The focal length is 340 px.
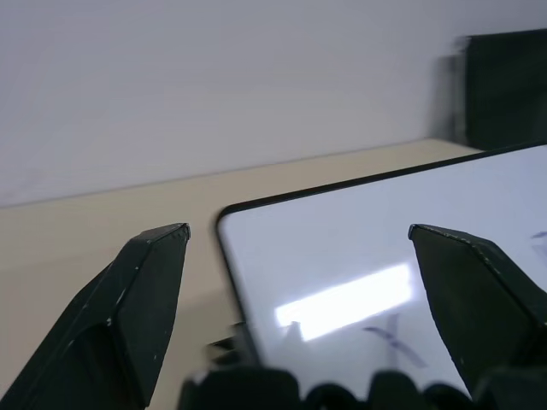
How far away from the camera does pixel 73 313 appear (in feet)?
0.199

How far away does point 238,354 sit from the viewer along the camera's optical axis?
0.140m

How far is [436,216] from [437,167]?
4.2 centimetres

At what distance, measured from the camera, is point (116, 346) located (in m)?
0.061

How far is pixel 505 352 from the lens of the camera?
66 millimetres

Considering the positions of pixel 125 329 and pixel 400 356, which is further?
pixel 400 356

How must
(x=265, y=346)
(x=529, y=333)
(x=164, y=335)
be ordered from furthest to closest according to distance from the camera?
1. (x=265, y=346)
2. (x=164, y=335)
3. (x=529, y=333)

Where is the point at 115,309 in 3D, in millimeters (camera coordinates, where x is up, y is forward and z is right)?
(-18, 61, -28)

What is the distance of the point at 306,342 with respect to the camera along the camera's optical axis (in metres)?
0.150

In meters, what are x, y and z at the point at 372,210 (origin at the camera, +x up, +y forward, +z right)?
(-0.001, 0.197, 0.058)

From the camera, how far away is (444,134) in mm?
804

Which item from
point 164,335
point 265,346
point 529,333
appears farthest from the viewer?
point 265,346

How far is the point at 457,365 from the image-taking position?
81mm

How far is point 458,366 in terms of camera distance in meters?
0.081

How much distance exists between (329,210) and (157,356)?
131mm

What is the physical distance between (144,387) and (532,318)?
0.250 ft

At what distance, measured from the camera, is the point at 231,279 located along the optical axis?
0.516ft

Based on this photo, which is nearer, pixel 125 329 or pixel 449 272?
pixel 125 329

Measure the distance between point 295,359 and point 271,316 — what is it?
21mm

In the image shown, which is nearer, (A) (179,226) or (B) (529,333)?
(B) (529,333)

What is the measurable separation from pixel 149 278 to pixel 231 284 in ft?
0.284

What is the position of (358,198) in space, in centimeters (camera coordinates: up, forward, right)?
(0.6, 19.9, 5.1)

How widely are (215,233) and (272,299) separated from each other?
0.043 metres
